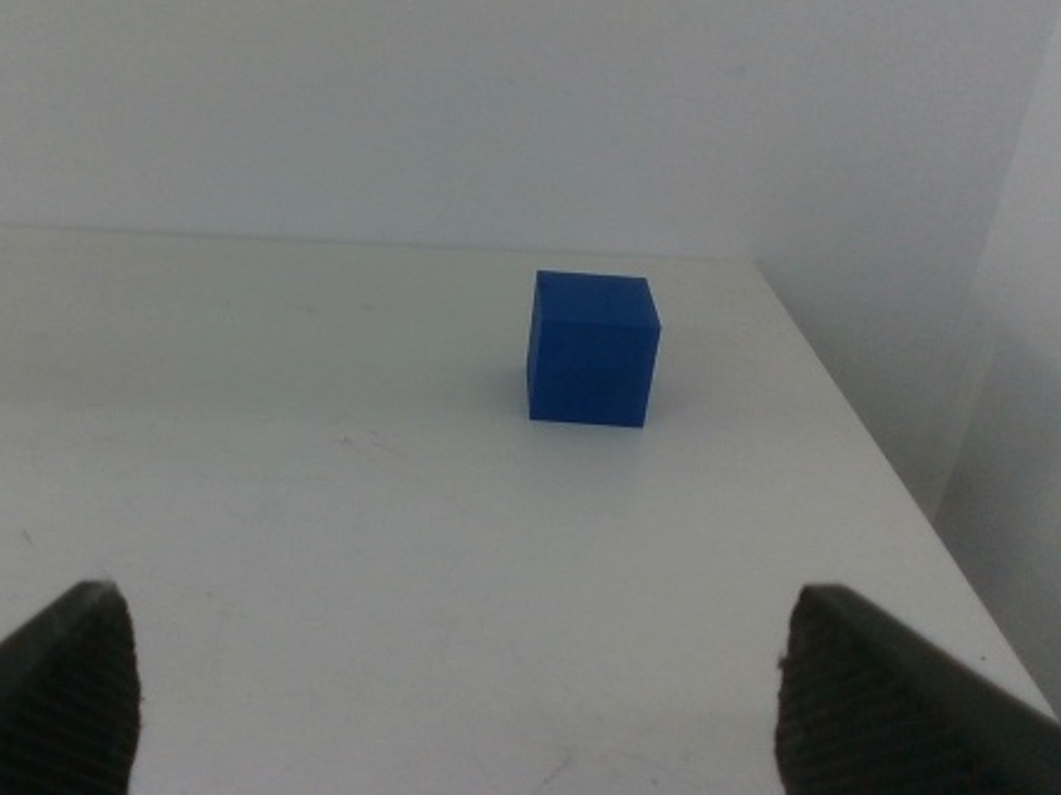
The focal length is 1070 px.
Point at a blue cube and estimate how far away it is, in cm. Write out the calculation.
Location: (594, 323)
Edges: (588, 423), (599, 276)
Size in pixels = √((599 - 588)² + (423 - 276)²) = 147 px
Real size ≈ 6.7 cm
Depth = focal length · real size / size in pixels = 1070 · 6.7 / 147 = 48.8 cm
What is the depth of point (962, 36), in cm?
58.4
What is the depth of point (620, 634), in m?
0.351
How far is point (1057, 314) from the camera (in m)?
0.563
